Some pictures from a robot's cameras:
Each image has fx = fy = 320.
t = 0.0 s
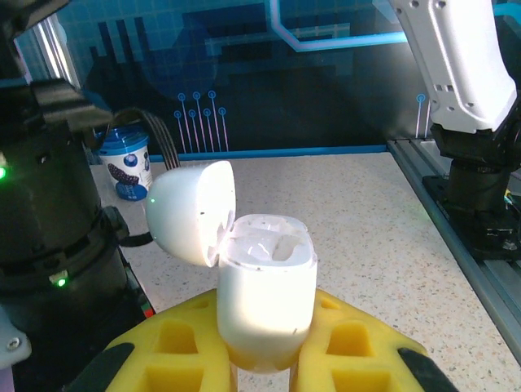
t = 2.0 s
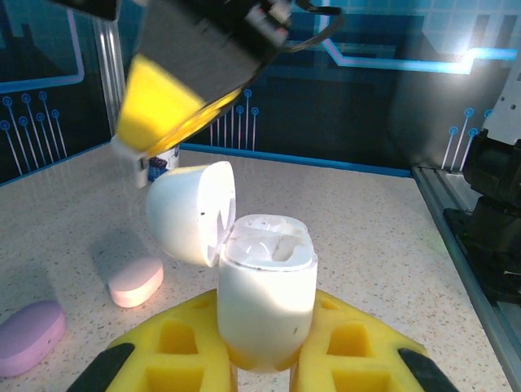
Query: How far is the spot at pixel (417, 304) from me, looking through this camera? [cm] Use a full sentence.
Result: The distance from the camera to the spot at pixel (417, 304) is 32.2 cm.
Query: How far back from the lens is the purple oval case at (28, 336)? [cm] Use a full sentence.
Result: Along the camera's viewing axis, the purple oval case at (28, 336) is 24.2 cm out.
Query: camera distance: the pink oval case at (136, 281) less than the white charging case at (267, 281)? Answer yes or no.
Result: no
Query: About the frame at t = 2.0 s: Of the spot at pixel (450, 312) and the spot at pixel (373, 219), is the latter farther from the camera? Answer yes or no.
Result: yes
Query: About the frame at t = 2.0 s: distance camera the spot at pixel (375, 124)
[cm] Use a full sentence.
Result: The distance between the lens and the spot at pixel (375, 124) is 68.4 cm.
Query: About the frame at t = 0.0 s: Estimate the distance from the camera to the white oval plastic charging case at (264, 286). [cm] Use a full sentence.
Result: Along the camera's viewing axis, the white oval plastic charging case at (264, 286) is 5.7 cm out.
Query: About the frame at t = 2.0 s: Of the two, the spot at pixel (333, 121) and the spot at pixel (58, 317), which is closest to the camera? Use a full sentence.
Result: In the comparison between the spot at pixel (333, 121) and the spot at pixel (58, 317), the closer to the camera is the spot at pixel (58, 317).
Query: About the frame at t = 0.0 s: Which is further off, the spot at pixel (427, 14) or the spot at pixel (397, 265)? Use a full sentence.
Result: Looking at the spot at pixel (427, 14) and the spot at pixel (397, 265), the one further back is the spot at pixel (397, 265).
